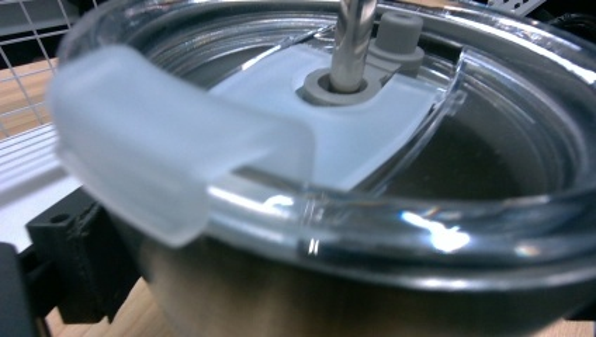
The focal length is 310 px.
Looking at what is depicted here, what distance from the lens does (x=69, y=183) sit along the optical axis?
0.212 metres

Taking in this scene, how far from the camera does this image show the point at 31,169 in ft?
0.721

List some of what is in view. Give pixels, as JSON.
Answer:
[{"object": "metal straw", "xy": [352, 42]}, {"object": "tumbler", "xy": [338, 295]}]

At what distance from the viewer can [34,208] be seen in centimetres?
19.5

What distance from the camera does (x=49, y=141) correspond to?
24.5 cm
